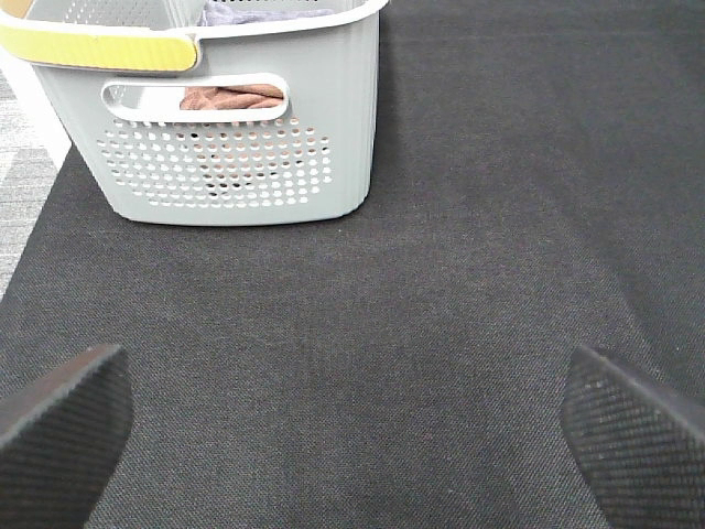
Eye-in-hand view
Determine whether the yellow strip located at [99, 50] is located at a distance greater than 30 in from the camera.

No.

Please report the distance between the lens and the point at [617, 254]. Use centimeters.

Its depth is about 40.7 cm.

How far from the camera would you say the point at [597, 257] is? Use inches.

Around 15.9 in.

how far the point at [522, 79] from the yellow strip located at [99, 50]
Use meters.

~0.400 m

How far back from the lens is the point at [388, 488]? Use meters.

Looks like 0.310 m.

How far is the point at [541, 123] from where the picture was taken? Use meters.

Around 0.503 m.

